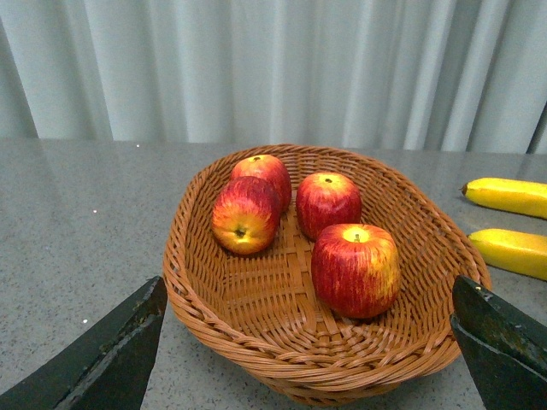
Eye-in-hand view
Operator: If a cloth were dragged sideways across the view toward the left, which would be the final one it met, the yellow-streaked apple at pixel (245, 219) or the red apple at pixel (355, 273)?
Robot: The yellow-streaked apple
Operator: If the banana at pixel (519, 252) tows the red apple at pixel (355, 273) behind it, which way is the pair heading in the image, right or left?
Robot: Right
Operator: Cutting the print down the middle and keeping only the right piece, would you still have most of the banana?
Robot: Yes
